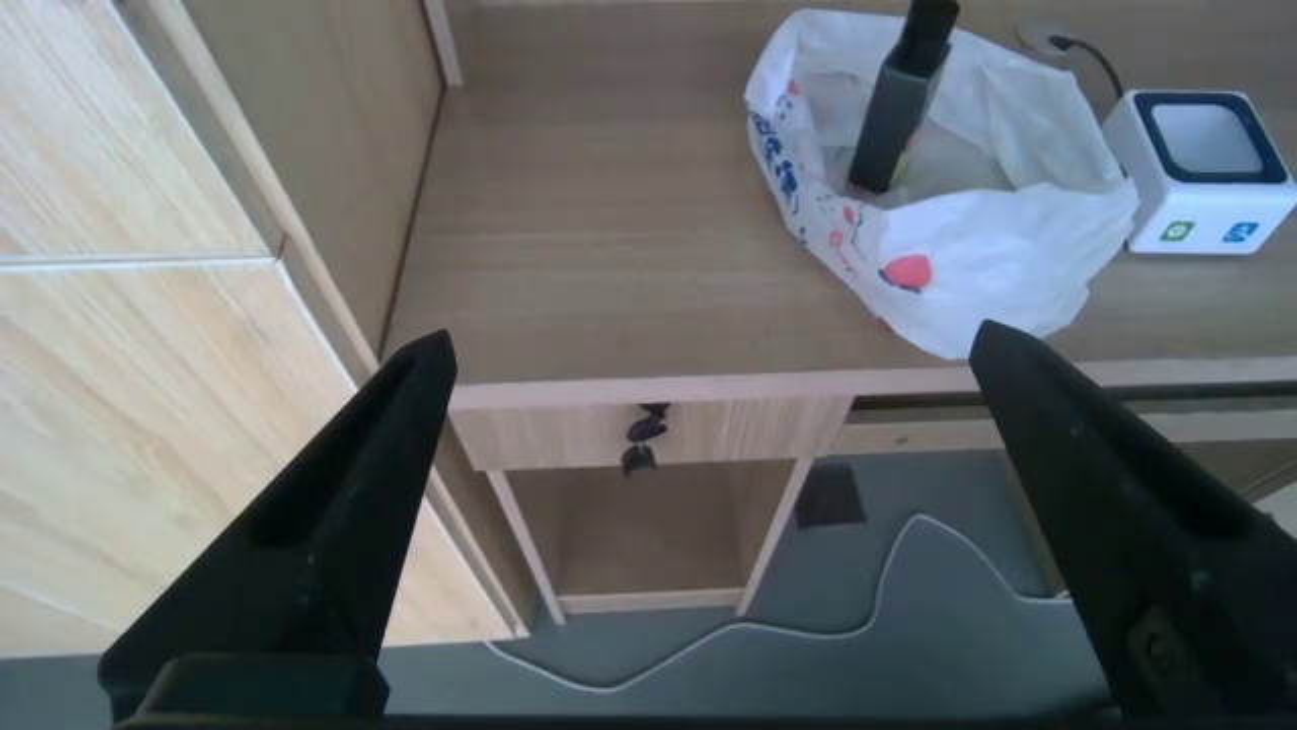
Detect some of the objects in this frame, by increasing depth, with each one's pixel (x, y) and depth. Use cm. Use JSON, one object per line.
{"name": "wooden drawer cabinet", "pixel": [207, 205], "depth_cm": 30.8}
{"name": "white plastic bag", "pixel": [1012, 195], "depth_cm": 37.6}
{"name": "black rectangular object", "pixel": [904, 88], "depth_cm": 46.6}
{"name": "wooden drawer cabinet", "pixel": [781, 426], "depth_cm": 51.9}
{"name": "black rectangular object", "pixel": [827, 495], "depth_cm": 113.5}

